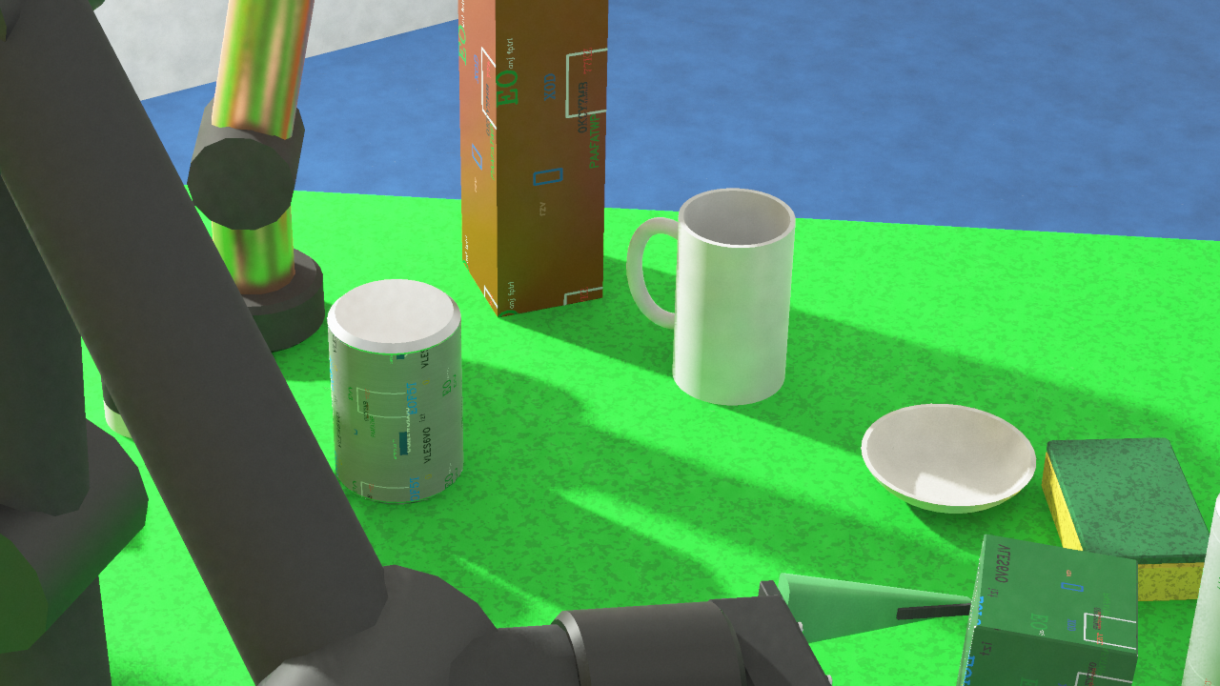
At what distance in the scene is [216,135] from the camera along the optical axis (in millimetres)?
1484

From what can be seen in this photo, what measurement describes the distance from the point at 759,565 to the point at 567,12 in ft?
1.158

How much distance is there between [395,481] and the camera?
1416mm

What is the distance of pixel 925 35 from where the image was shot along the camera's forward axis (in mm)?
4068

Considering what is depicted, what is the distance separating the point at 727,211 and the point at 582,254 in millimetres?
116

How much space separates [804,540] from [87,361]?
46.3cm

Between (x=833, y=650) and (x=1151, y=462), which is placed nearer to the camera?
(x=833, y=650)

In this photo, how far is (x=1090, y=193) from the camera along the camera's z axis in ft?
11.971

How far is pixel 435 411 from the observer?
4.591ft

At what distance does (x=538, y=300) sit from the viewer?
5.244ft

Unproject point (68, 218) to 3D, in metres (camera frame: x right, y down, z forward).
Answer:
(-0.195, -0.045, 0.906)

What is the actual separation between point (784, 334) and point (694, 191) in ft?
6.989

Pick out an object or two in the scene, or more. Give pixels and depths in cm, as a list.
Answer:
- sponge [1128, 510]: 138.4 cm
- bowl [948, 457]: 147.1 cm

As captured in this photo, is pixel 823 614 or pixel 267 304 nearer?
pixel 823 614

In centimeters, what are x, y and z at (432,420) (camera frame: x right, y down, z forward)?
(-9.9, 4.3, 140.1)

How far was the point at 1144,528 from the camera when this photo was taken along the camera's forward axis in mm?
1370

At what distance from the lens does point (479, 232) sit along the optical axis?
62.86 inches

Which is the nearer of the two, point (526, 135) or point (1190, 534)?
point (1190, 534)
